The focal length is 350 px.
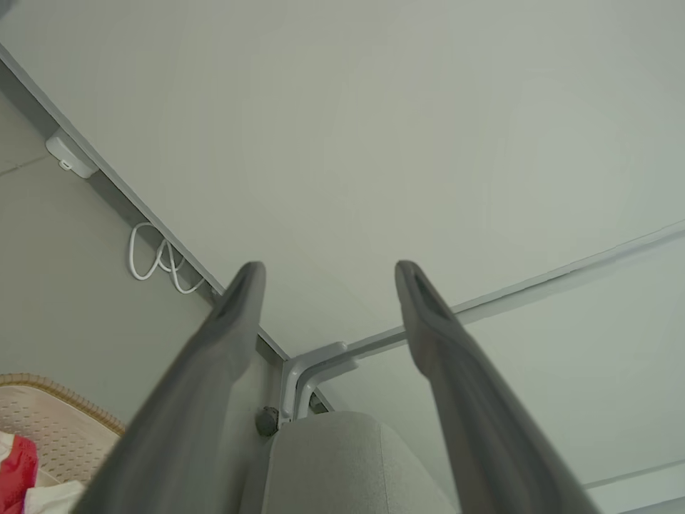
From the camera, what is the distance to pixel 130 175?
2.172 feet

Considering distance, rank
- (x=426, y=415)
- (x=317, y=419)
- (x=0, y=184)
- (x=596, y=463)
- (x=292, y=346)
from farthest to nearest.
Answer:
(x=596, y=463), (x=426, y=415), (x=292, y=346), (x=317, y=419), (x=0, y=184)

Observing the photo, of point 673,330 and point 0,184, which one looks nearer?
point 0,184

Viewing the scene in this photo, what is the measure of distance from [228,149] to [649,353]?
4.009ft

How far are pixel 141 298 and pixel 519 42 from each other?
32.75 inches

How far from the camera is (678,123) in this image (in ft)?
2.001

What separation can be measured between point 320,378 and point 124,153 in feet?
2.442

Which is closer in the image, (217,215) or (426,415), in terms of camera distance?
(217,215)

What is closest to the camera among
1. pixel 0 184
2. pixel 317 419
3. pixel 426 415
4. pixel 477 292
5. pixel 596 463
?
pixel 0 184

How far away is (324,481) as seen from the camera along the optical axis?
1.961 feet

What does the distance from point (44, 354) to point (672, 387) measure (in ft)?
5.260

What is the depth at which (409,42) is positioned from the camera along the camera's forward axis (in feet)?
1.782

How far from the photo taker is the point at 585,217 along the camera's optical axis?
2.381 feet

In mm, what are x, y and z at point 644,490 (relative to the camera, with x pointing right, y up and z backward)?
(999, -776, -1116)

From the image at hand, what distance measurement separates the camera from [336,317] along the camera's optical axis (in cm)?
89.1

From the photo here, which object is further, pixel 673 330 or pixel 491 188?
pixel 673 330

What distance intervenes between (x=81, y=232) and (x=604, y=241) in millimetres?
1076

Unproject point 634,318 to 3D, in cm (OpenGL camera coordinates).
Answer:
(75.2, -15.9, -88.2)

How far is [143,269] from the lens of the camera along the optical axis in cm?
73.4

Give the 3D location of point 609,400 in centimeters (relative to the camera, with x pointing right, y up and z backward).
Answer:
(84.7, -45.8, -109.5)

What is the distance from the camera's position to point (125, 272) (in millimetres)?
692

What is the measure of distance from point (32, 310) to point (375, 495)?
605mm

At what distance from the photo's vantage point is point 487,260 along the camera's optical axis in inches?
31.25
